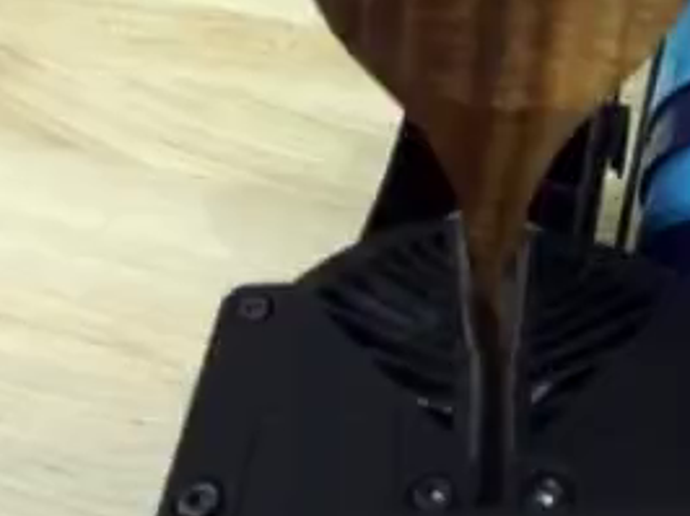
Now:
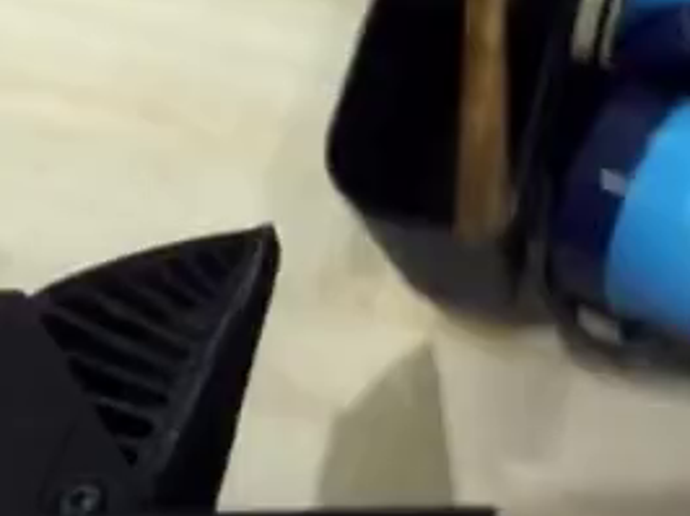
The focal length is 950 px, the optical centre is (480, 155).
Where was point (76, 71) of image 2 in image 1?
[49, 298]
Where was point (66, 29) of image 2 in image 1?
[41, 252]
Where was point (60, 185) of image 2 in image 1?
[21, 431]
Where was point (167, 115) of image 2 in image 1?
[144, 347]
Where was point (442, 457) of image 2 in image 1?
out of view
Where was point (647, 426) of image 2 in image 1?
out of view
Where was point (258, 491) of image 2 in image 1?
out of view
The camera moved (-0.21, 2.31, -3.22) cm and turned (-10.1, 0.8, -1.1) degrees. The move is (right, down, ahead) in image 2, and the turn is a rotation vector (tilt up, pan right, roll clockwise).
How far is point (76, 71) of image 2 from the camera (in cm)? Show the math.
In image 1: (49, 298)
Lens distortion: small
Without the rotation = (49, 298) rotated by (10.1, -0.8, 1.1) degrees = (36, 121)
Shift in y = 121 − 71 = 50 px
Pixels from centre = 121 − 155 = -34 px
Depth = (focal length × move down − pixels from centre × move ahead) / shift = (950 × 2.31 − (-34) × (-3.22)) / 50 = (2194.5 − 109.48) / 50 = 2085.02 / 50 = 41.7 cm
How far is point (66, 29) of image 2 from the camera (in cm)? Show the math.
In image 1: (41, 252)
Lens distortion: small
Without the rotation = (41, 252) rotated by (10.1, -0.8, 1.1) degrees = (25, 76)
Shift in y = 76 − 29 = 47 px
Pixels from centre = 76 − 155 = -79 px
Depth = (focal length × move down − pixels from centre × move ahead) / shift = (950 × 2.31 − (-79) × (-3.22)) / 47 = (2194.5 − 254.38) / 47 = 1940.12 / 47 = 41.3 cm
